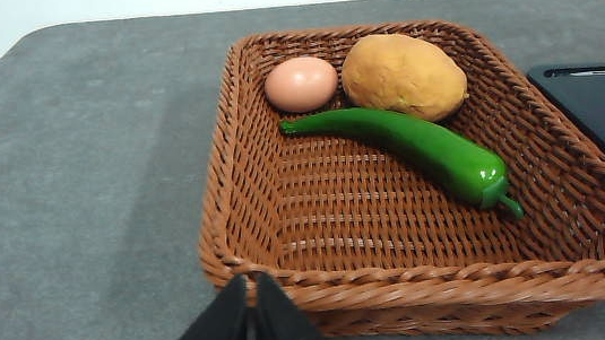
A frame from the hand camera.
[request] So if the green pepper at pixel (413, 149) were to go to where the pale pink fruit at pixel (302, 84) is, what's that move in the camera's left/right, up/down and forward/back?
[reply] 2.4 inches to the left, then 2.1 inches up, then 3.0 inches forward
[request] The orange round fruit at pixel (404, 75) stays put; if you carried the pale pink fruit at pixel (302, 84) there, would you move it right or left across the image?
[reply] Right
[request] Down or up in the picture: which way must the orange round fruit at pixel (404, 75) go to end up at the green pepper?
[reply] Down
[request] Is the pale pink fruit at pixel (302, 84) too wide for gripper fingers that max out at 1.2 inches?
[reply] Yep
